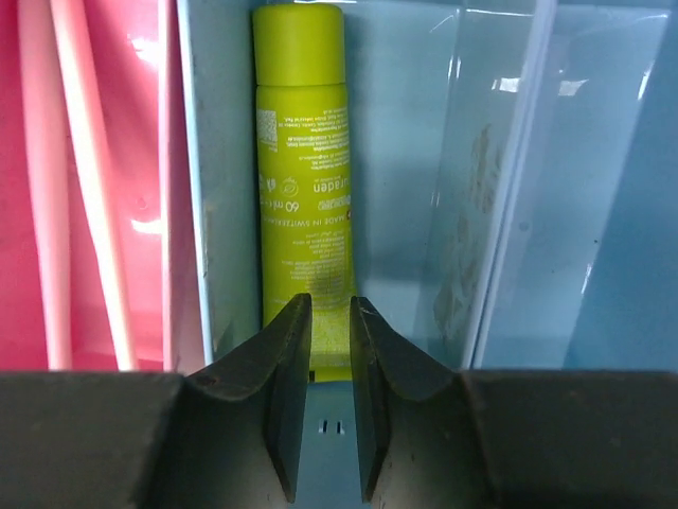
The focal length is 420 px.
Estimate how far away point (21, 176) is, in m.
0.144
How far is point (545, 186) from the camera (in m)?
0.166
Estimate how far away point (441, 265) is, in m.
0.157
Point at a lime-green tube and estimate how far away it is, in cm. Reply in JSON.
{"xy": [302, 159], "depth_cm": 13.5}
